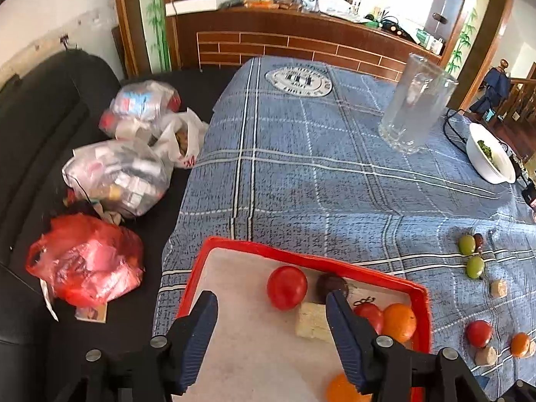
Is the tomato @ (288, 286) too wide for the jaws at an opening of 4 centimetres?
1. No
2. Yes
1
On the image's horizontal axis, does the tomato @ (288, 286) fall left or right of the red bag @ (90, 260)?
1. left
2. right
2
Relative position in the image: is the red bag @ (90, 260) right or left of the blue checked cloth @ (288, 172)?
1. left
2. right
1
